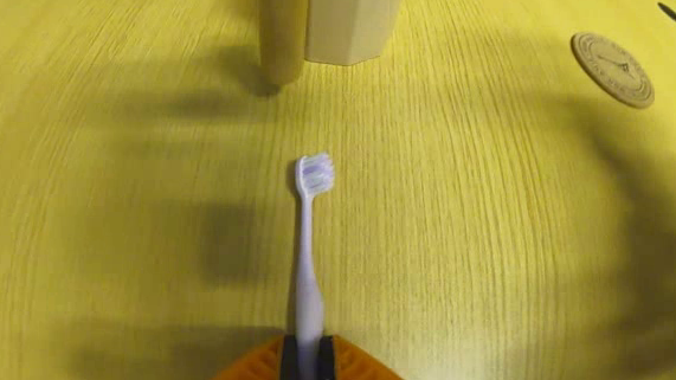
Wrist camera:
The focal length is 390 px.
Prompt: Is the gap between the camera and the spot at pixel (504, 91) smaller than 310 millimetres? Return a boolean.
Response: true

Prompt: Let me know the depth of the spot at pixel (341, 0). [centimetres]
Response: 16.4 centimetres

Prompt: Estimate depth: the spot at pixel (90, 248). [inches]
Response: 5.7 inches

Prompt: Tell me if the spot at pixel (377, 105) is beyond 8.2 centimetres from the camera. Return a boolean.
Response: true

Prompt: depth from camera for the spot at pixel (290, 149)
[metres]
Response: 0.181 metres

